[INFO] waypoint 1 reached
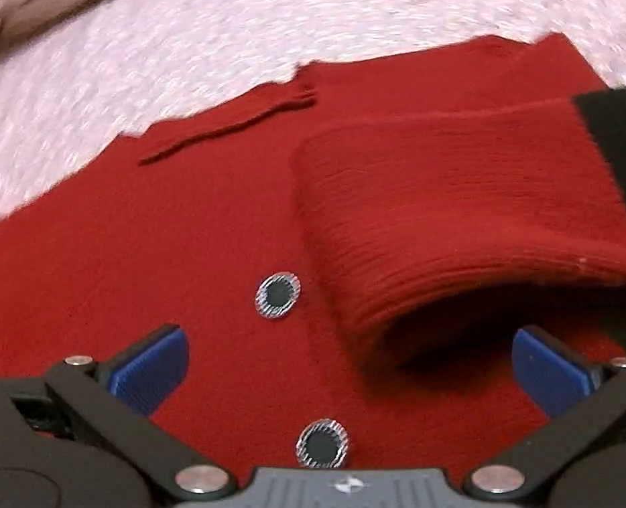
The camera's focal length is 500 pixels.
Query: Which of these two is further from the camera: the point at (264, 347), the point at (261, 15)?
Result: The point at (261, 15) is the farther one.
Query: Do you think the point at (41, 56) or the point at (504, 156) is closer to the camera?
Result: Closer: the point at (504, 156)
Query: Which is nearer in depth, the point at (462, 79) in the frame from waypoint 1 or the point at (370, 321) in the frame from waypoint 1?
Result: The point at (370, 321) in the frame from waypoint 1, I think.
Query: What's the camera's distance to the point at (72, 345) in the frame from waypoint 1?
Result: Somewhere near 23.3 centimeters.
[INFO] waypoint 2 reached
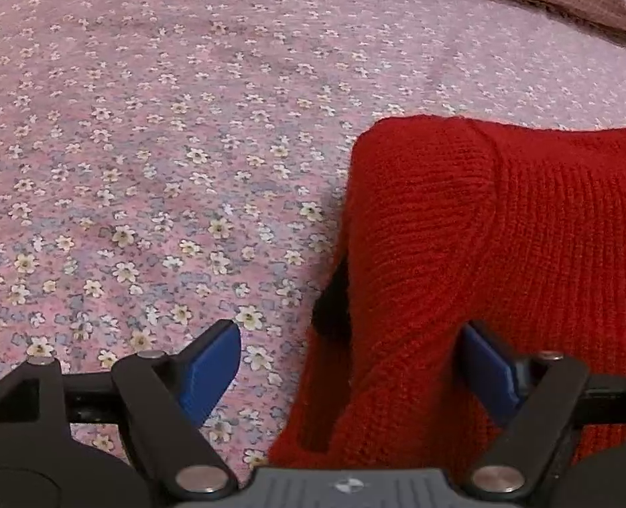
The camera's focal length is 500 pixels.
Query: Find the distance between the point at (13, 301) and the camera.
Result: It's roughly 19.3 centimeters from the lens.
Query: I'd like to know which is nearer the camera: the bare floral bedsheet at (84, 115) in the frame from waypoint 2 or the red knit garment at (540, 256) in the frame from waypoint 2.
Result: I'd say the red knit garment.
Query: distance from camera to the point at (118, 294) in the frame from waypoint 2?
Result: The camera is 20.8 centimeters from the point at (118, 294) in the frame from waypoint 2.
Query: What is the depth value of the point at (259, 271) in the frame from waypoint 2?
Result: 22.8 centimeters from the camera.
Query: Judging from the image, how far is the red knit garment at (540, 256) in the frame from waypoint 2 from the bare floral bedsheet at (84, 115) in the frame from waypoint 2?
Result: roughly 25.7 centimeters
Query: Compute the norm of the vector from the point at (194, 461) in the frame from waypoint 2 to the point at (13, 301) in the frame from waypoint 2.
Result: About 17.2 centimeters, straight-line.
